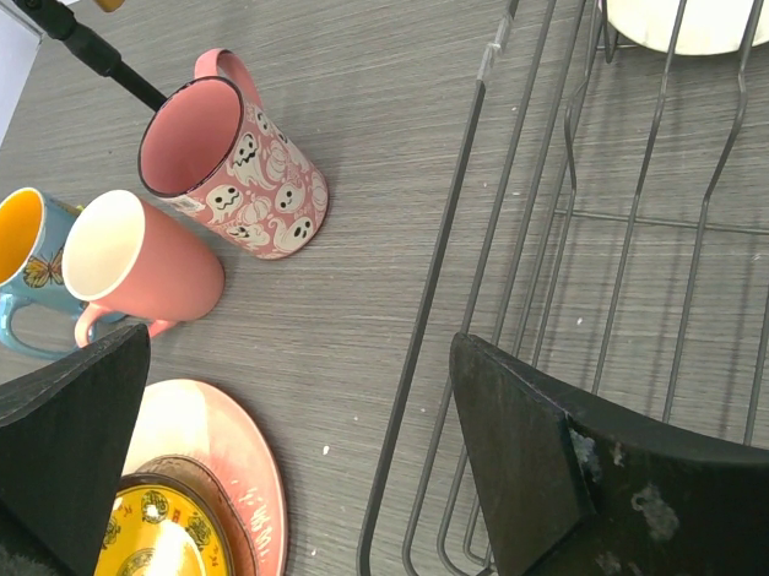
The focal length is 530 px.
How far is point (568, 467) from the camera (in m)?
0.08
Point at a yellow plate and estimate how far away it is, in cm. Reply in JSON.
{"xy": [163, 533], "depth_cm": 36.3}
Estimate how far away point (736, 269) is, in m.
0.27
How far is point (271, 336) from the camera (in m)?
0.40
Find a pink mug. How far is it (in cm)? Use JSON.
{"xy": [225, 168], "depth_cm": 31.0}
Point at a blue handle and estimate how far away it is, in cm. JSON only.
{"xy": [11, 303], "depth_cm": 40.4}
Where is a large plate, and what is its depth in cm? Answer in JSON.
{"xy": [705, 27], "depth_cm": 28.0}
